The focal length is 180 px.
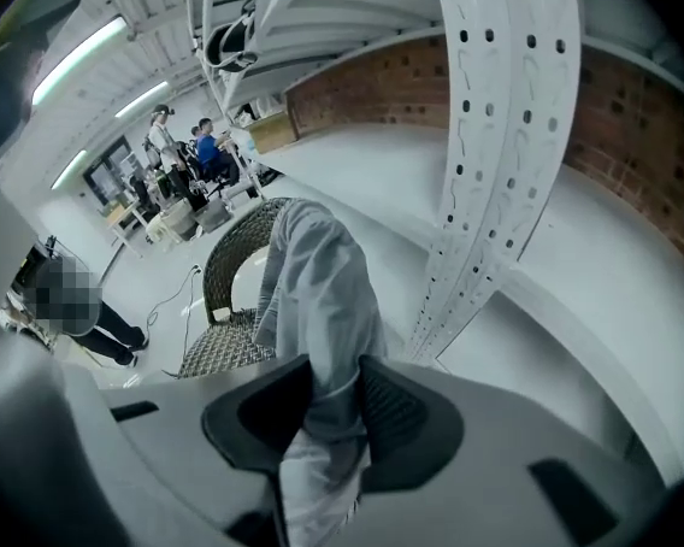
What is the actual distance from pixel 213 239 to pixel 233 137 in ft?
3.347

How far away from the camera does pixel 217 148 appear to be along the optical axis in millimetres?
2092

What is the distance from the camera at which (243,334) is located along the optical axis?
43.5cm

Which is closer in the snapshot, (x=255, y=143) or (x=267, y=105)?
(x=267, y=105)

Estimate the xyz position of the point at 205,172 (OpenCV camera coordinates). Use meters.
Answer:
(-2.195, -1.618, 2.243)

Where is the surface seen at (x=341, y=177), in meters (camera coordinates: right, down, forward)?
(0.000, -0.235, 0.412)

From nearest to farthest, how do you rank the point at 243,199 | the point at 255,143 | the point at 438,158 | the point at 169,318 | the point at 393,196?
1. the point at 393,196
2. the point at 438,158
3. the point at 255,143
4. the point at 169,318
5. the point at 243,199

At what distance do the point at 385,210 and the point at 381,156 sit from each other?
25.8 centimetres

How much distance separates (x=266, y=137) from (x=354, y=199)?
81.8cm

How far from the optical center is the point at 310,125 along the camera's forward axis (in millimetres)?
1409

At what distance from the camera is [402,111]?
695 mm

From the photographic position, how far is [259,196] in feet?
5.697

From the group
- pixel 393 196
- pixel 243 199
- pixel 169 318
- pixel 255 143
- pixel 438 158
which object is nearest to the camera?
pixel 393 196

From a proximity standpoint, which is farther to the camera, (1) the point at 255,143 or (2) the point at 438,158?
(1) the point at 255,143

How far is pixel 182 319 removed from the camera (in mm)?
1007

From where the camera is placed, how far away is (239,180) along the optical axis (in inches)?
102.61

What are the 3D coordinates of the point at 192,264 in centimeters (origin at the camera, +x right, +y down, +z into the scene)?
(-143.3, -7.9, 142.5)

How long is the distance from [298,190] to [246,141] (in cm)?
63.7

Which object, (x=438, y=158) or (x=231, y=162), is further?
(x=231, y=162)

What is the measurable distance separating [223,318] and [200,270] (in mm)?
1184

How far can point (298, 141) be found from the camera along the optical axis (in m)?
0.833

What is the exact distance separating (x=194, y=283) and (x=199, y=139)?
237.5cm

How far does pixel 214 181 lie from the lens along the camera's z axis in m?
2.561
